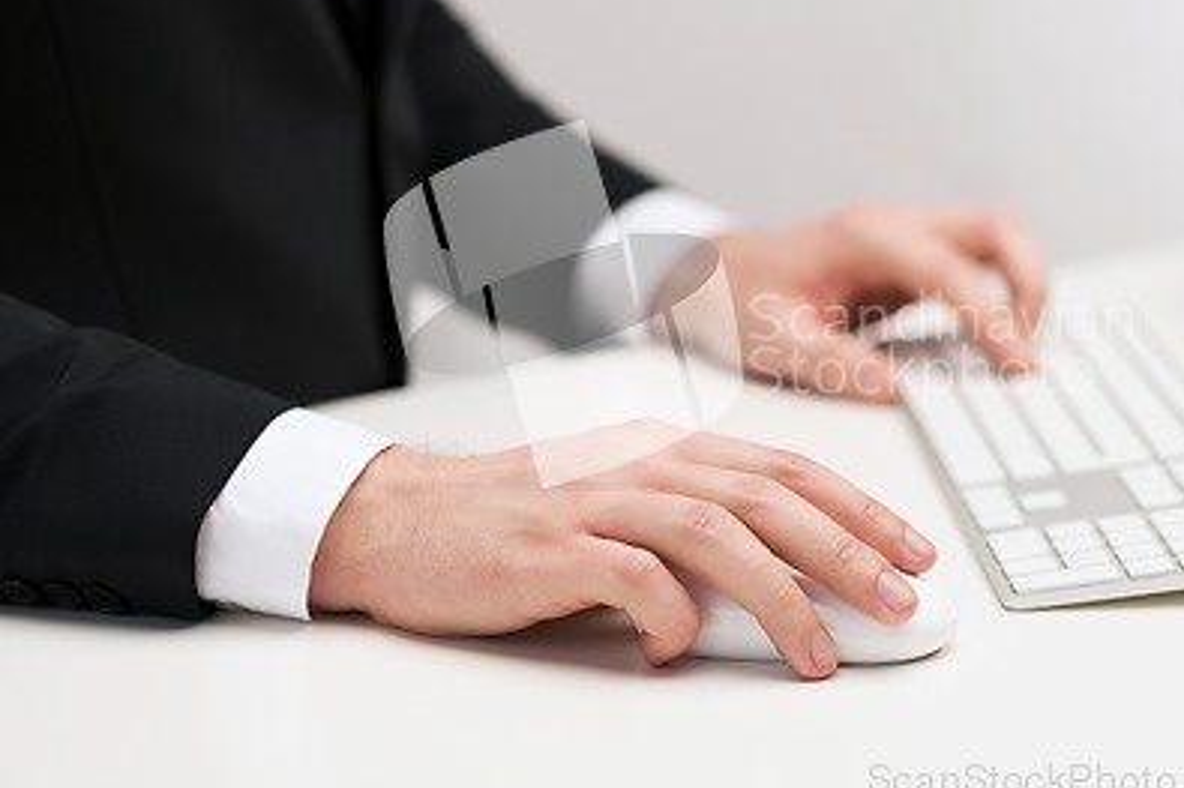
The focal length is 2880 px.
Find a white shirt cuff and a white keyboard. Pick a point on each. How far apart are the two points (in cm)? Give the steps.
White shirt cuff: pixel (280, 513), depth ~ 102.6 cm
White keyboard: pixel (1098, 471), depth ~ 110.7 cm
Difference in the image plane ~ 30.1 cm
Depth difference = 110.7 - 102.6 = 8.1 cm
Straight-line distance = sqrt(difference in the image plane**2 + depth difference**2) = sqrt(30.1**2 + 8.1**2) = 31.2 cm
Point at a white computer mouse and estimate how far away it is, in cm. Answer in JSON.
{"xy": [837, 621], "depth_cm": 98.9}
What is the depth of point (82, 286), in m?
1.30
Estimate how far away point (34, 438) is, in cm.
104.1
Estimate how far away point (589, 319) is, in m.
1.27
